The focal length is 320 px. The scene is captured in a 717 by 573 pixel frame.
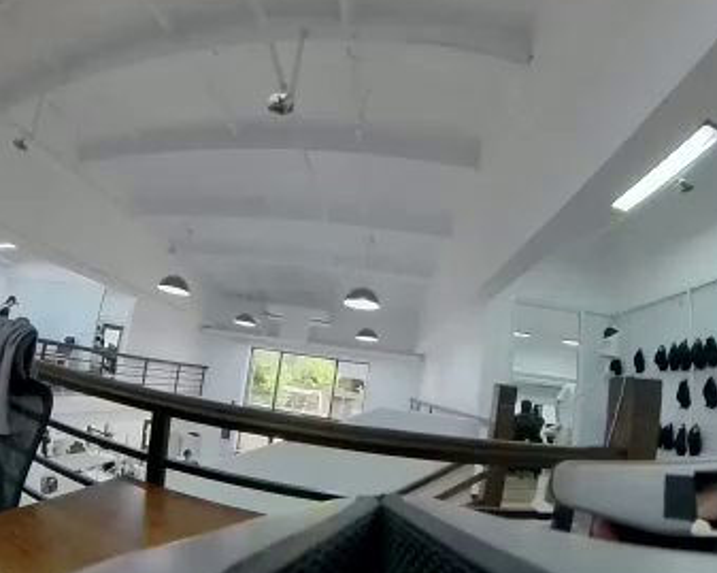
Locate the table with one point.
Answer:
[67, 533]

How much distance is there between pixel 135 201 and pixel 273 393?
3966 mm

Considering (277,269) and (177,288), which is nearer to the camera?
(177,288)

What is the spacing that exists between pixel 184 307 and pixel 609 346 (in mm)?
6858

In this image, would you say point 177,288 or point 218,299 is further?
point 218,299

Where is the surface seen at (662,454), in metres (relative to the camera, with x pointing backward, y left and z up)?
(-2.098, -2.974, -1.495)

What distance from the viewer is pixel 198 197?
452.9cm

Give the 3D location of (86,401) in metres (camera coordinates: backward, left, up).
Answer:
(-3.751, 4.047, -1.509)

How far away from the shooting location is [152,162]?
12.634 ft

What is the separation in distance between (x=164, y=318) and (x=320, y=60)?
4882 mm

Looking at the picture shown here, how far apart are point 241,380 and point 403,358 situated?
3099 millimetres

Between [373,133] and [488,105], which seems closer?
[488,105]

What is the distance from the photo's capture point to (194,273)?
234.40 inches

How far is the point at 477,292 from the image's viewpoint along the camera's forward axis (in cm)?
323.5

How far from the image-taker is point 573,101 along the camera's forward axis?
155.0 cm

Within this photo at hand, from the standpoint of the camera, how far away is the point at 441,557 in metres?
0.063

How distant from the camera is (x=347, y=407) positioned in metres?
5.293

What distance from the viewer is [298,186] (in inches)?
166.78
